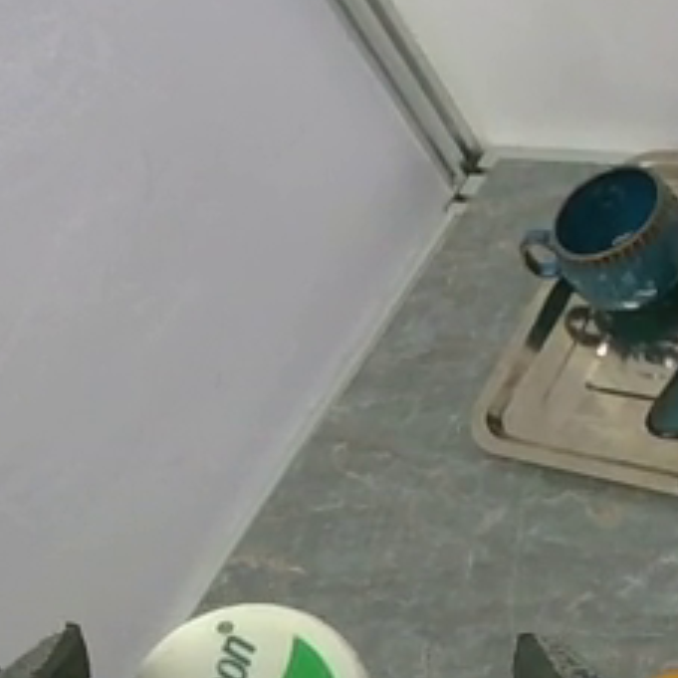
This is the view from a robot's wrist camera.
> To bring the blue cup to the middle of the view, should the viewport pan right or left?
right
> Which of the image's two halves, left or right, should you print if you want the blue cup out of the print?
left
